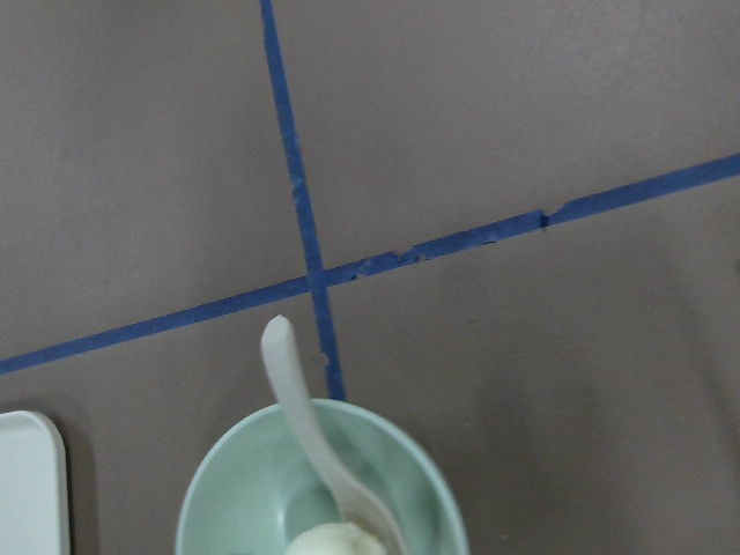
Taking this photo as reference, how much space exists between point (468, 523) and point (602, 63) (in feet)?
0.794

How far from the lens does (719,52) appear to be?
0.257 metres

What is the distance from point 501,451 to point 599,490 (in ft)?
0.153

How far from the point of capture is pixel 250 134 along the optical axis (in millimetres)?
336

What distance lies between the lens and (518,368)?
0.874ft

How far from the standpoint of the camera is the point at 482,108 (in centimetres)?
29.0

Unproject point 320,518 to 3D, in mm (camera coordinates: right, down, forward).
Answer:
(-26, 124, 272)

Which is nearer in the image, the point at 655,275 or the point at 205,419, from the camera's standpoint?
the point at 655,275

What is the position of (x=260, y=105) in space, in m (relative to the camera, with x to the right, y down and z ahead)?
(-0.070, -0.107, 0.336)

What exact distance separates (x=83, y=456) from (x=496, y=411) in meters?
0.263

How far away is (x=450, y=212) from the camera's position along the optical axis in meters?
0.288

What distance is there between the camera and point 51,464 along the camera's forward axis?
1.141 feet

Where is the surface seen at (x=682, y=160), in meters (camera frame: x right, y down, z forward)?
(0.149, -0.055, 0.256)

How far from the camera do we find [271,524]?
0.899 ft

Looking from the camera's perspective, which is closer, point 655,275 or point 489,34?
point 655,275

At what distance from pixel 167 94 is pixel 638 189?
0.298m

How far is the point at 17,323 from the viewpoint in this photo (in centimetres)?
37.7

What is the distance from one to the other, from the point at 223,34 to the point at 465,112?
176 millimetres

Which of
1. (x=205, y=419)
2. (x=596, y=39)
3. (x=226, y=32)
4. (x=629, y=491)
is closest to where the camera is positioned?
(x=629, y=491)

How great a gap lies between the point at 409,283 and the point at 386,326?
2.6 cm

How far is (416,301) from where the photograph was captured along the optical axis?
0.941ft

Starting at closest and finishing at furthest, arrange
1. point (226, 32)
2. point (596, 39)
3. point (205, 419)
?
1. point (596, 39)
2. point (205, 419)
3. point (226, 32)

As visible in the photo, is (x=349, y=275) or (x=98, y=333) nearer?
(x=349, y=275)
